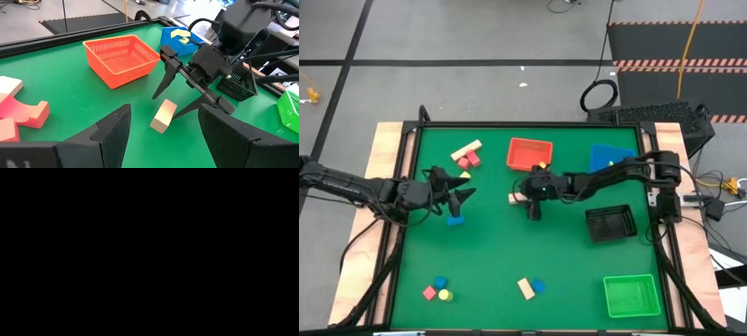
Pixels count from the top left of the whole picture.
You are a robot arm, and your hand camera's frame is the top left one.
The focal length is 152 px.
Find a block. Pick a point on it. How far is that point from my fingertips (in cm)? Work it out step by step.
Where the fingertips would meet: at (164, 111), depth ≈ 11.0 cm
Block: at (163, 115), depth ≈ 29.3 cm
Ahead = object depth − fingertip depth = 29.3 − 11.0 = 18.3 cm
Right of the fingertips ≈ 1.5 cm
Down from the fingertips ≈ 4.0 cm
Straight-line distance = √(ahead² + right² + down²) = √(18.3² + 1.5² + 4.0²) = 18.8 cm
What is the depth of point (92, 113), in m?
0.277
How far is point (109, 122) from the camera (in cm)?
7.4
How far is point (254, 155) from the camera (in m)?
0.056
